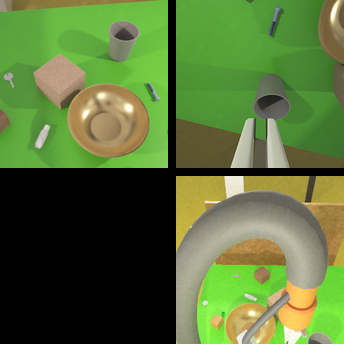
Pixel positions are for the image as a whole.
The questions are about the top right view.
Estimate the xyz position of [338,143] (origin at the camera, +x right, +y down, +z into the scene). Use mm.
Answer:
(292, 218, 546)

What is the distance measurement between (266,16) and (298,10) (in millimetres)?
63

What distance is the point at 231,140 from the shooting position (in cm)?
216.7

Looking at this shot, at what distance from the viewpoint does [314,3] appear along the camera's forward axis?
0.920ft

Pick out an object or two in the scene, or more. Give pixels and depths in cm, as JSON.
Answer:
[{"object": "bolt", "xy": [274, 20], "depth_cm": 29.1}, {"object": "cup", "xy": [271, 102], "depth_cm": 37.4}]

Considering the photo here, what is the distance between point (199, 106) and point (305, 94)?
12.08 inches

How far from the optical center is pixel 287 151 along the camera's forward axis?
2300 millimetres

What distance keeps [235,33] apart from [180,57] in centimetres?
14.4

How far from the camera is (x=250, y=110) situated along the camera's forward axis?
456 mm

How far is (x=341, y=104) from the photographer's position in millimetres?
361

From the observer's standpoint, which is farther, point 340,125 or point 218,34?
point 340,125

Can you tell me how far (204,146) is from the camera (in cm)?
226.9

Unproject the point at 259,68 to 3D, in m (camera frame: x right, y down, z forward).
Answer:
(-0.001, -0.038, 0.369)

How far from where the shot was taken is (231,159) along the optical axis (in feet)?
8.115

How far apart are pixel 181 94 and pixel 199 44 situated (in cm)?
16.7

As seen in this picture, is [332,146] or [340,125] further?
[332,146]

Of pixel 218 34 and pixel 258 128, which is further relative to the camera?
pixel 258 128

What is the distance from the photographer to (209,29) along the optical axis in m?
0.317
